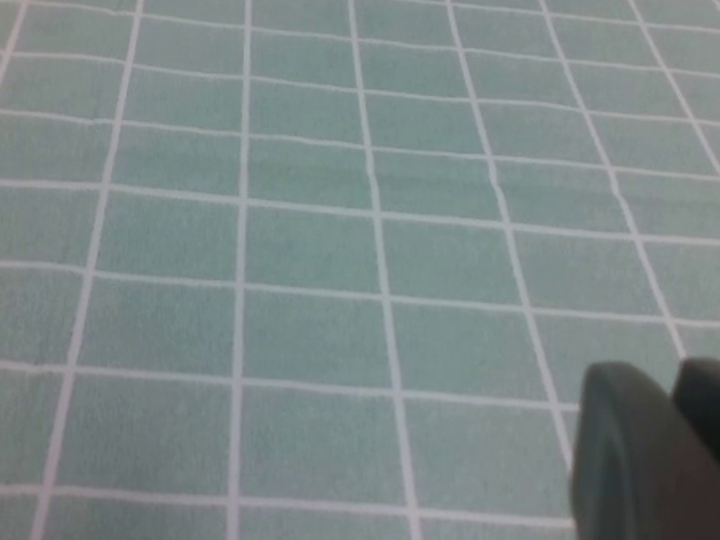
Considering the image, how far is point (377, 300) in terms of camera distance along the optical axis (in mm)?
352

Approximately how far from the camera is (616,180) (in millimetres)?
440

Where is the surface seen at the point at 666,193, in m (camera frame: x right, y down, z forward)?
(0.134, -0.034, 0.439)

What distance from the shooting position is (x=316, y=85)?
45.0cm

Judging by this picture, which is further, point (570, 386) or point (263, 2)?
point (263, 2)

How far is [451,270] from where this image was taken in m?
0.373

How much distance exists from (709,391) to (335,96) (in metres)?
0.352

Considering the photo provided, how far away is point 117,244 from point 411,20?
238 mm

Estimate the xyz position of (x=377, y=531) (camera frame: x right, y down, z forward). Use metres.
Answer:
(0.005, 0.075, 0.281)

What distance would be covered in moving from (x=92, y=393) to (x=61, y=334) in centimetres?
2.6

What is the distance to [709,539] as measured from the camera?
8.1cm

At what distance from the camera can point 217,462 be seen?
286 mm

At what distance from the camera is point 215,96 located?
427mm

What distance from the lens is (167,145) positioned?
15.49 inches

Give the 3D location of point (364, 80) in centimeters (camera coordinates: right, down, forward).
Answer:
(0.2, -9.1, 46.0)

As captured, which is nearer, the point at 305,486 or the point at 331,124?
the point at 305,486

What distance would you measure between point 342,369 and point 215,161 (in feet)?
0.382

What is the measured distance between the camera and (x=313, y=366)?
32.2 centimetres

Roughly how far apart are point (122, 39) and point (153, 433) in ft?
0.749

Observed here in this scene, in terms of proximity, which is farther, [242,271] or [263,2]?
[263,2]

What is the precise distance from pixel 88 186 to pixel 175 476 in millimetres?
135
